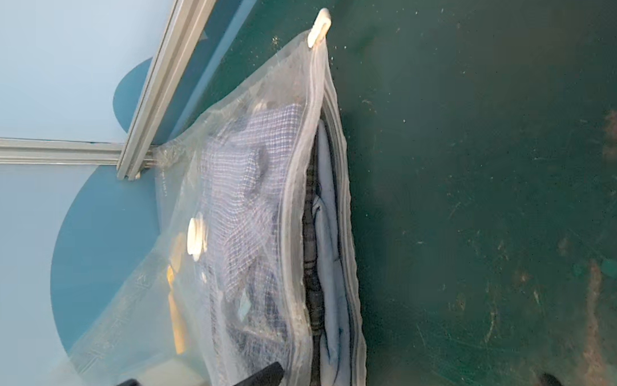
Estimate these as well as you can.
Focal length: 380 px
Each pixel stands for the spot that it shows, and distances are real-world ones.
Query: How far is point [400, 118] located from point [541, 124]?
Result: My estimate is 10.3 centimeters.
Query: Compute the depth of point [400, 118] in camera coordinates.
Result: The camera is 26.4 centimeters from point [400, 118].
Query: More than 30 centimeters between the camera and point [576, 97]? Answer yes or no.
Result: no
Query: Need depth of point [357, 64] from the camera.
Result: 30.8 centimeters from the camera.
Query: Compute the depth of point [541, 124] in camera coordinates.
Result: Looks like 17.6 centimeters.
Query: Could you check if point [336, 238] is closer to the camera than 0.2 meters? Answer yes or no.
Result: no
